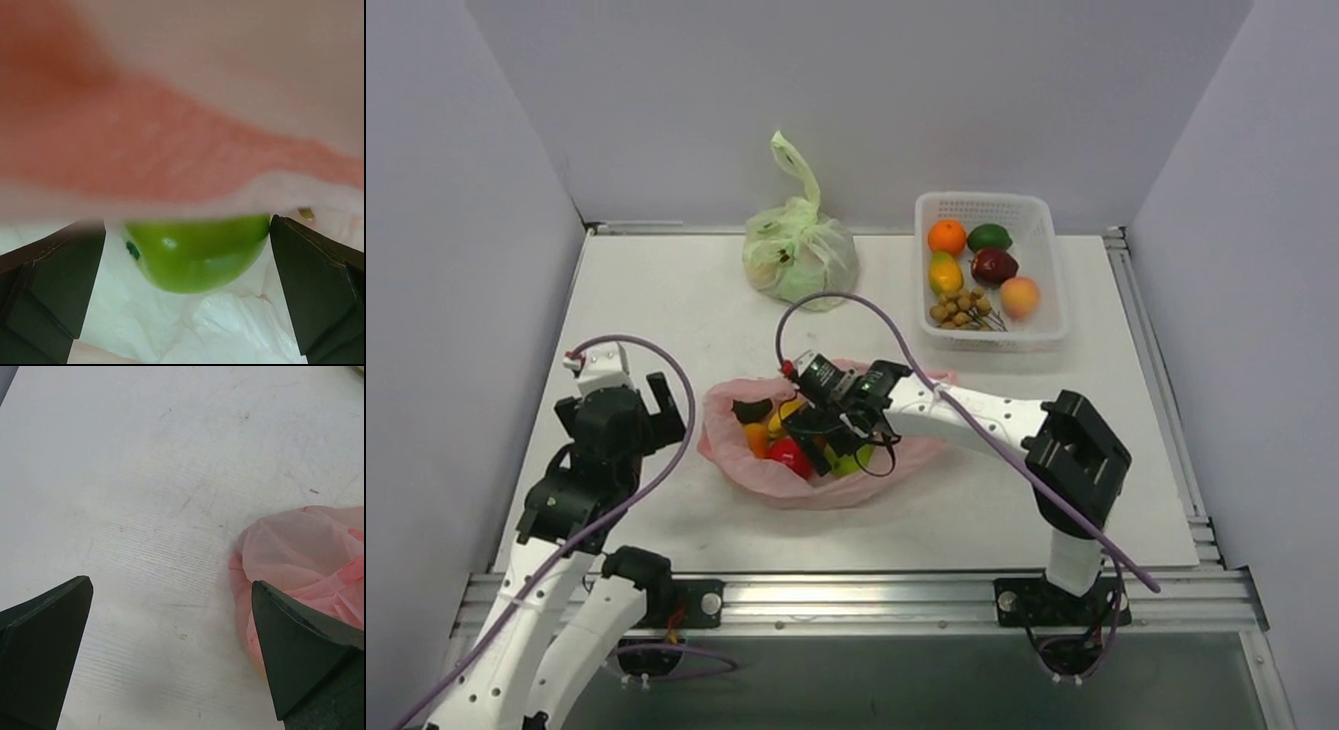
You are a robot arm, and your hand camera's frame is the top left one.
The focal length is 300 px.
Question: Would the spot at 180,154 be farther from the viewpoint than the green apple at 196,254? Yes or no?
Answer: yes

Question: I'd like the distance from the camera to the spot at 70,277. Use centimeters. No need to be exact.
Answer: 11 cm

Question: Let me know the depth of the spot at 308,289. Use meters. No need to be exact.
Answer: 0.10 m

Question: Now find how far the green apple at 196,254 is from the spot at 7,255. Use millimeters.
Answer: 70 mm

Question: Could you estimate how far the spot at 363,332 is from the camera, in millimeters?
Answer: 70 mm

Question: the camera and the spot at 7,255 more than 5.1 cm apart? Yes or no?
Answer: yes

